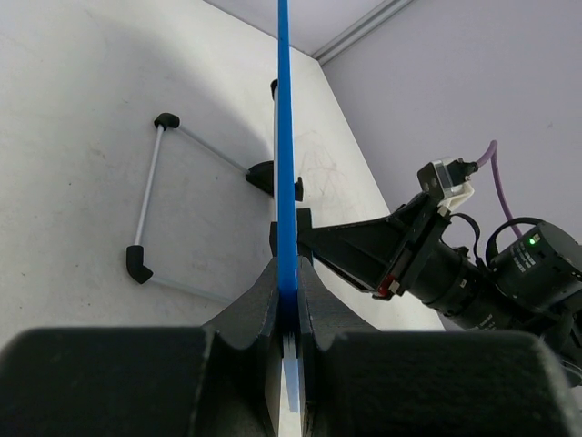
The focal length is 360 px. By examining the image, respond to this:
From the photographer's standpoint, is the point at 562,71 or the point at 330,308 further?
the point at 562,71

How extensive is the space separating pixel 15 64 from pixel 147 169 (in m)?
0.10

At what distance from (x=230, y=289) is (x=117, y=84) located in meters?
0.19

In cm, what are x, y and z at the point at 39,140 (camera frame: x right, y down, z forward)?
(-15.6, -5.1, 21.5)

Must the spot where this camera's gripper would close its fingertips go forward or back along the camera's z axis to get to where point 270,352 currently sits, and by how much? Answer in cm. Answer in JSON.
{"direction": "back", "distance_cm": 7.5}

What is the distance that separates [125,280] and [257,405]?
19.0cm

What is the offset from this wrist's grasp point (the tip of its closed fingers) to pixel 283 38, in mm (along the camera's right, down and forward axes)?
(-4, -112, 32)

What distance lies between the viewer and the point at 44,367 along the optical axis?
0.104ft

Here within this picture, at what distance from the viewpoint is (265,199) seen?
393mm

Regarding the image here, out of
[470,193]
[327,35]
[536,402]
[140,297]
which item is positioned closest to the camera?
[536,402]

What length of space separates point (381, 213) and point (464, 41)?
1.248 ft

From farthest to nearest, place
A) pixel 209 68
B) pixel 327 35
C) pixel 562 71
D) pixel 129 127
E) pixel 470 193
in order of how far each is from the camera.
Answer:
pixel 327 35 → pixel 562 71 → pixel 209 68 → pixel 470 193 → pixel 129 127

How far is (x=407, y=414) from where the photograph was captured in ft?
0.10

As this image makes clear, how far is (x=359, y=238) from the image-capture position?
12.50 inches

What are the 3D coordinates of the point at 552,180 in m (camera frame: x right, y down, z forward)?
(0.498, -0.084, 0.681)

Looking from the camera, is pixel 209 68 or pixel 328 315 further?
pixel 209 68

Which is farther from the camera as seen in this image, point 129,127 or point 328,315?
point 129,127

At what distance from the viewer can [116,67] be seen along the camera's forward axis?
0.955 feet

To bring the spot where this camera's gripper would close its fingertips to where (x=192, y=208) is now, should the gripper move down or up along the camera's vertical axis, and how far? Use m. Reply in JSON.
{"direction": "up", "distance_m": 0.030}

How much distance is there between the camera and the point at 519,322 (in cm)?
30.8

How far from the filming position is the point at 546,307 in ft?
0.96

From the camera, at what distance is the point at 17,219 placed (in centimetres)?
18.9

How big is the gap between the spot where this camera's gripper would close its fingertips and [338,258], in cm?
17.0

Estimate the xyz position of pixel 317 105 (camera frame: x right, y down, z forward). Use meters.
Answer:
(0.044, -0.224, 0.672)

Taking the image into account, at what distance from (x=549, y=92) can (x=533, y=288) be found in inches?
21.93

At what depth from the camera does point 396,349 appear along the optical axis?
3.3 centimetres
